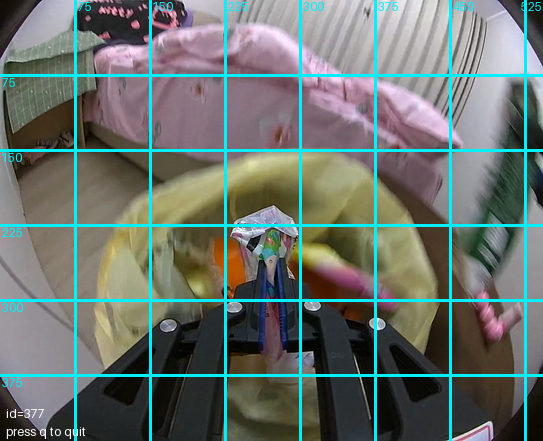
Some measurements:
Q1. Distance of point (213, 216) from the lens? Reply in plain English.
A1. I'd estimate 0.185 meters.

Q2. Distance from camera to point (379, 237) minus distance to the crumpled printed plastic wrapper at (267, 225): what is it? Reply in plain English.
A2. It's 0.074 meters deeper.

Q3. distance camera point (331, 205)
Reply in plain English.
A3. I'd estimate 0.228 meters.

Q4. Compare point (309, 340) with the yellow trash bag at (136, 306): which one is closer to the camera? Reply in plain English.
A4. Point (309, 340) is the nearer one.

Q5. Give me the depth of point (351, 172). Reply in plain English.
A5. About 0.222 meters from the camera.

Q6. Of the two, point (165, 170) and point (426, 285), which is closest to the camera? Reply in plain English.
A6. The nearer one is point (426, 285).

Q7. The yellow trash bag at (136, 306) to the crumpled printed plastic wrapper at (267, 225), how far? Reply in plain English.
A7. Roughly 0.094 meters in a straight line.

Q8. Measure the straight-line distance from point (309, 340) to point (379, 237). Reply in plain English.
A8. The distance is about 0.180 meters.

